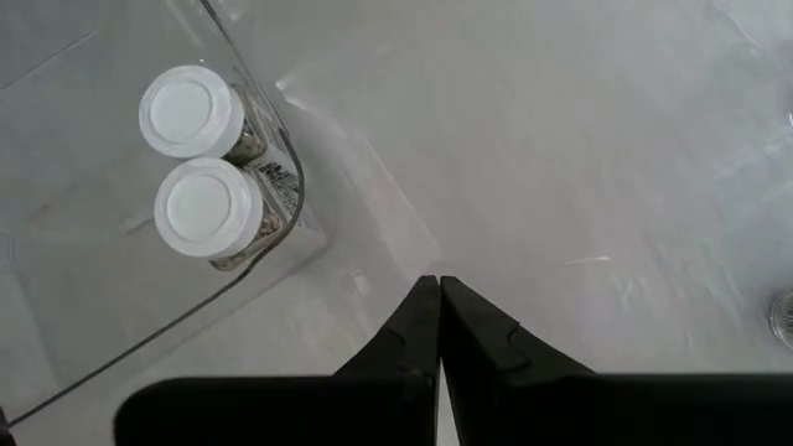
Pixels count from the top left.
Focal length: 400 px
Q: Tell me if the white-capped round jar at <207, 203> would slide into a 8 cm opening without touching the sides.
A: Yes
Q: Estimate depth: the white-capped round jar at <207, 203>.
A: The white-capped round jar at <207, 203> appears at a camera distance of 169 mm.
